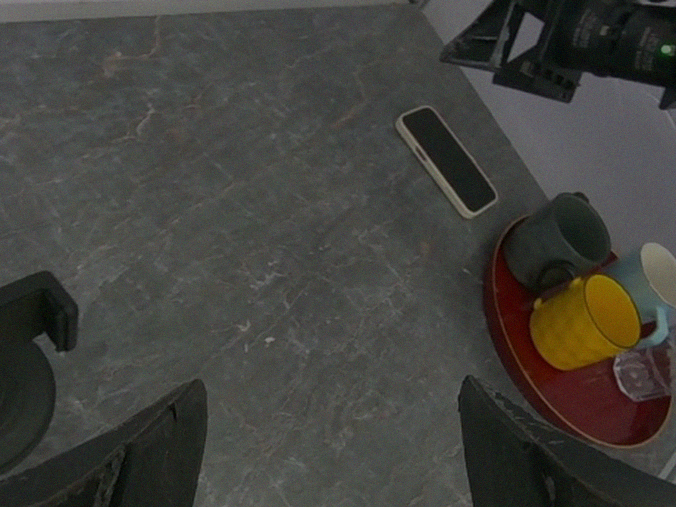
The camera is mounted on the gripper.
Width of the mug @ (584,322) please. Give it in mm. approx. 113 mm
